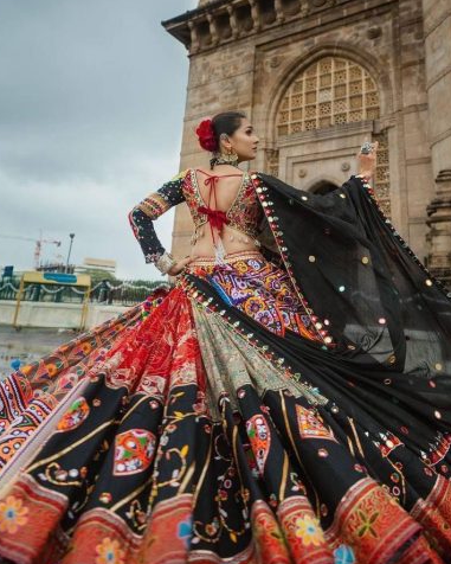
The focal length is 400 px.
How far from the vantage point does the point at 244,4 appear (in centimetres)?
1189

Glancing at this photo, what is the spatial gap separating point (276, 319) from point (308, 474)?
0.72 metres

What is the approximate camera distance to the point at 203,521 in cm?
103

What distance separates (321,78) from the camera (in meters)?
11.0

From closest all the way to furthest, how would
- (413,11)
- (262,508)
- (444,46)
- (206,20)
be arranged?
(262,508) → (444,46) → (413,11) → (206,20)

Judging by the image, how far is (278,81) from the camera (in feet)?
37.3

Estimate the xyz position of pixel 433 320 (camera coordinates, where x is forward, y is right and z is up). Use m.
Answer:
(1.97, 1.00, -0.18)

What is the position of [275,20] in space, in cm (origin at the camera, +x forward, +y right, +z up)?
(1167, 148, 783)

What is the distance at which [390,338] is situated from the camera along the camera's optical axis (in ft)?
5.75

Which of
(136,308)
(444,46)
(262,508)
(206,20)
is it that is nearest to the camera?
(262,508)

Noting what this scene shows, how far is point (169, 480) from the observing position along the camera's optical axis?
1025mm

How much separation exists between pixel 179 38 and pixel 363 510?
1539 centimetres

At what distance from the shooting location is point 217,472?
1.15 metres

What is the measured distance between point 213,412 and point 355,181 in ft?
4.80

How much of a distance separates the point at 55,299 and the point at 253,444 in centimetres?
1526

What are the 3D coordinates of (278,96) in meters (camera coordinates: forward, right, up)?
(11.42, 1.54, 5.39)

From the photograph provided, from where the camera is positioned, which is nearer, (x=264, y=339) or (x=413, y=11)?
(x=264, y=339)

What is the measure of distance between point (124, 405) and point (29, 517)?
400 mm

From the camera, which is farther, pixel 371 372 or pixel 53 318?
pixel 53 318

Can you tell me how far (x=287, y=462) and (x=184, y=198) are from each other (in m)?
1.54

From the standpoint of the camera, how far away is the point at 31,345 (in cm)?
859

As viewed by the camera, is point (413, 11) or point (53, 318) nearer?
point (413, 11)

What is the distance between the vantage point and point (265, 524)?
38.4 inches
